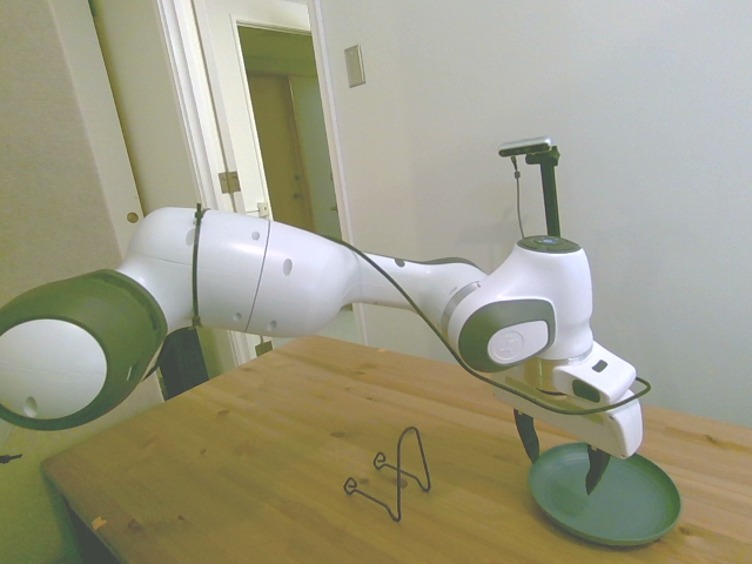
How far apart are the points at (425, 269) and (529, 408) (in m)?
0.24
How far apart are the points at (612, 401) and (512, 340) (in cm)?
13.3
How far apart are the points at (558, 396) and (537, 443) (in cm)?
13.2
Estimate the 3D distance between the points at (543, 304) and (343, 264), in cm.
21.2
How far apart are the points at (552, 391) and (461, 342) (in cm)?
16.1
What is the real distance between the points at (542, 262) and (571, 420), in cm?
21.8
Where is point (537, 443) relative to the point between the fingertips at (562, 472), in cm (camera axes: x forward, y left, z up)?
2.2, 2.7, 3.3
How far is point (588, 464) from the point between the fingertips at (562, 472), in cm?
7.0
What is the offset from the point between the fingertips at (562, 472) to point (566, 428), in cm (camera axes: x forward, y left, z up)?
-6.6, 2.1, 8.3
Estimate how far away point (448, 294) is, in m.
0.52
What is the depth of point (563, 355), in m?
0.52
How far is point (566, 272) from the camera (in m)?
0.48
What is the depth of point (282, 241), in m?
0.39
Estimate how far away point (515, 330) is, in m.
0.47
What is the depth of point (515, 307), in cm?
46.9
